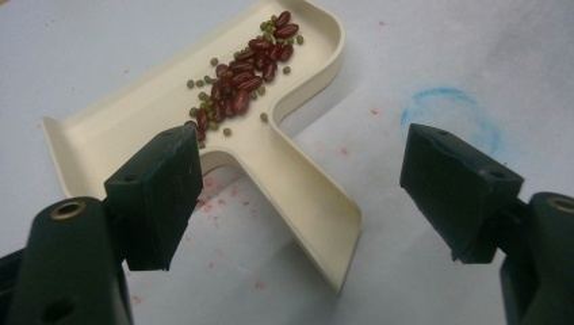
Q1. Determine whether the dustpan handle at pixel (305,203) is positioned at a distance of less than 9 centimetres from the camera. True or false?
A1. False.

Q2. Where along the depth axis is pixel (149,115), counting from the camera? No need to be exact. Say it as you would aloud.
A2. Nineteen centimetres.

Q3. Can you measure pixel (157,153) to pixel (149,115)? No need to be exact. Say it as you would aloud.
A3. Twelve centimetres.

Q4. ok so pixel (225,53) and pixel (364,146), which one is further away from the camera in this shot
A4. Pixel (225,53).

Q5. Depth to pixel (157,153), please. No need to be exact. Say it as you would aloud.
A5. Eight centimetres.

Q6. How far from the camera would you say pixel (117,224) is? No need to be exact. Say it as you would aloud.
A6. Seven centimetres.

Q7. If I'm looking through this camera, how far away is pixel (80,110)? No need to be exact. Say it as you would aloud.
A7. Twenty centimetres.

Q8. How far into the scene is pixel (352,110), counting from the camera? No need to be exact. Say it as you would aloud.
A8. Sixteen centimetres.

